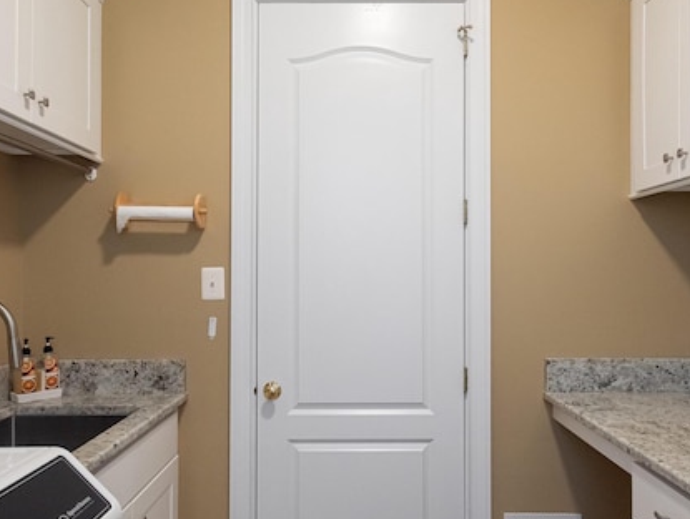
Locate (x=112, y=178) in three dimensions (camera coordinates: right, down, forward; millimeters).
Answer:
(-864, -296, 2306)

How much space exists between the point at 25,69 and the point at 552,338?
6.28ft

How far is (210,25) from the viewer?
2.31 m

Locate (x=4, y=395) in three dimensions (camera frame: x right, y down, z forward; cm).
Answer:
(-117, 47, 211)

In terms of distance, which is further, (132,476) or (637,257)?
(637,257)

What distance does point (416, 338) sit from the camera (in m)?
2.20

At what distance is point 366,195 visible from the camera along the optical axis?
2240mm

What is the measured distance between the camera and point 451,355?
219 centimetres

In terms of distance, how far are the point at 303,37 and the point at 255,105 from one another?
31cm

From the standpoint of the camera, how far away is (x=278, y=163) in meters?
2.26

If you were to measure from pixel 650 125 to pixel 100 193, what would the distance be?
1985 mm

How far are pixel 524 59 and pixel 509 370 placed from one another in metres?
1.16

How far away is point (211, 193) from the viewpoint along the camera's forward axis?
228 centimetres

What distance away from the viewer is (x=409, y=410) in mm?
2192

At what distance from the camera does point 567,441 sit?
217cm

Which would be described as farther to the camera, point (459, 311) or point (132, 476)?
point (459, 311)

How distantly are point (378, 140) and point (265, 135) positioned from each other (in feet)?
1.38

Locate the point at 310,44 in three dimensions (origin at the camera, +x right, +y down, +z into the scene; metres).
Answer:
(-0.13, -0.79, 2.28)

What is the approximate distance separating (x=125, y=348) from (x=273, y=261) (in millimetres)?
639

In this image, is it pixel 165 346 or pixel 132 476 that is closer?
pixel 132 476

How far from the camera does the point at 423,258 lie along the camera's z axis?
2213 mm
